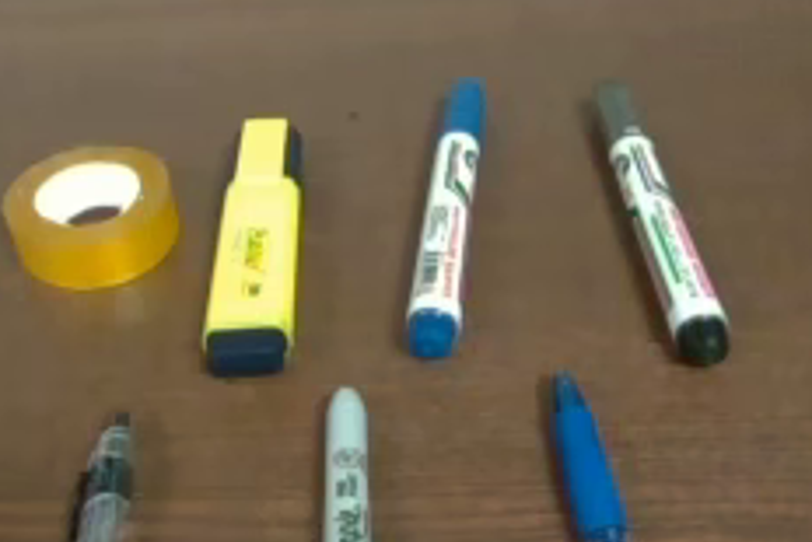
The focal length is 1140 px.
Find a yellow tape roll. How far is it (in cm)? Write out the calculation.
Pixel: (92, 222)
Opposite edges: (14, 244), (170, 192)
Size in the image = √((170 − 14)² + (244 − 192)²) = 164 px
Physical size ≈ 5.2 cm
Distance from the camera = focal length × physical size ÷ size in the image = 1140 × 5.2 ÷ 164 = 36.1 cm
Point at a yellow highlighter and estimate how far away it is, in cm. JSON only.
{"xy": [257, 246], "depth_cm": 35.8}
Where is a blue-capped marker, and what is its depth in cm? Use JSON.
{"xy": [442, 246], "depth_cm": 35.3}
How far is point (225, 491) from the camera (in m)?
0.30
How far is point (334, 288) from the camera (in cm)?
36.2
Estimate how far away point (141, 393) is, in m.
0.33
